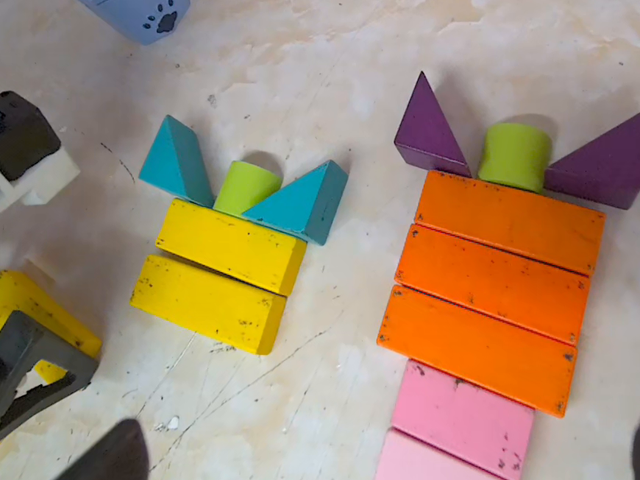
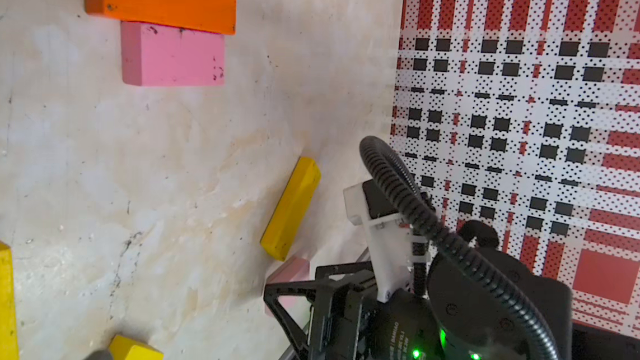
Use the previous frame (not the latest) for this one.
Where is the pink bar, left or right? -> right
